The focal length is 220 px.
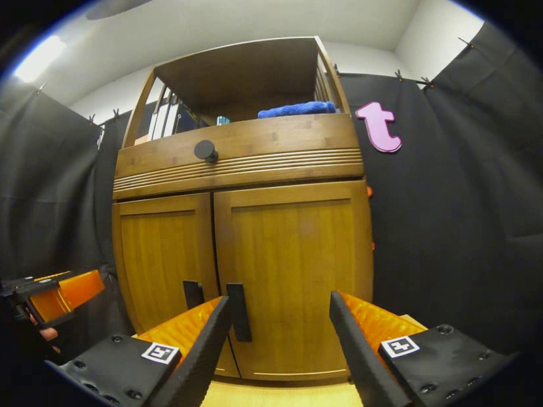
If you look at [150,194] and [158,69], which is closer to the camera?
[150,194]

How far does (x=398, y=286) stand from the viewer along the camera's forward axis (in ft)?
2.43

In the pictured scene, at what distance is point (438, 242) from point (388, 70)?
1.20 meters

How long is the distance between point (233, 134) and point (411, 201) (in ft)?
2.64

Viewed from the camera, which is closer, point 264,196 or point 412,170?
point 264,196

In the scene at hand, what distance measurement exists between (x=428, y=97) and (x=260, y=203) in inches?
51.31

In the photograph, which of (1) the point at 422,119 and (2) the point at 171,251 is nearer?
(2) the point at 171,251

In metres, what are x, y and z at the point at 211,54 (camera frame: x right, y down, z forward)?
(-0.226, -0.638, 0.577)

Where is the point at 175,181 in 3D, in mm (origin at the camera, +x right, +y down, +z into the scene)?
(-204, -54, 413)

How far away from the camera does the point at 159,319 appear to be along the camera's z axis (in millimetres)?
383

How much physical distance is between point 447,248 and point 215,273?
0.99 metres

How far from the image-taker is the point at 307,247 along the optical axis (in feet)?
1.19

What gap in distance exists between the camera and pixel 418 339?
0.190ft

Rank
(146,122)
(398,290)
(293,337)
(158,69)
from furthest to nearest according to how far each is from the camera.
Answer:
(146,122) > (398,290) > (158,69) > (293,337)

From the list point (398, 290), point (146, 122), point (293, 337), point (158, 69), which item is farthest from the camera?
point (146, 122)

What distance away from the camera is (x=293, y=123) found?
1.354 ft

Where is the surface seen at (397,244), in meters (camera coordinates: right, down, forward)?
(0.541, 0.198, 0.771)

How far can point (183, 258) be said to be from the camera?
15.47 inches

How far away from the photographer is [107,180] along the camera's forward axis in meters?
0.96

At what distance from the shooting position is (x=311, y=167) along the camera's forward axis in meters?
0.38

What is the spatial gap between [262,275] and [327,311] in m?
0.15

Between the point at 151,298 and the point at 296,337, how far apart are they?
0.34m

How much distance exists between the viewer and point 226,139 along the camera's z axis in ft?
1.38
